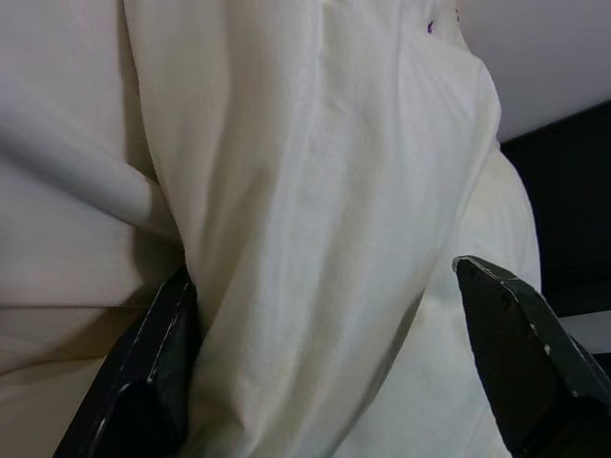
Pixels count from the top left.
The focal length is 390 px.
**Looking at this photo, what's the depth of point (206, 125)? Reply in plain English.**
Somewhere near 7.6 cm.

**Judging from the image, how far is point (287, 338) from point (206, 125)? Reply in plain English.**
4.5 cm or so.

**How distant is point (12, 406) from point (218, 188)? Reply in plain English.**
Estimated: 6.5 cm.

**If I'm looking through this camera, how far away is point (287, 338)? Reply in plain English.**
The camera is 7.5 cm from point (287, 338).

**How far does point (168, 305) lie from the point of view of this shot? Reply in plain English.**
It's 7.3 cm away.

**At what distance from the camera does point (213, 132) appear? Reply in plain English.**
Somewhere near 7.6 cm.

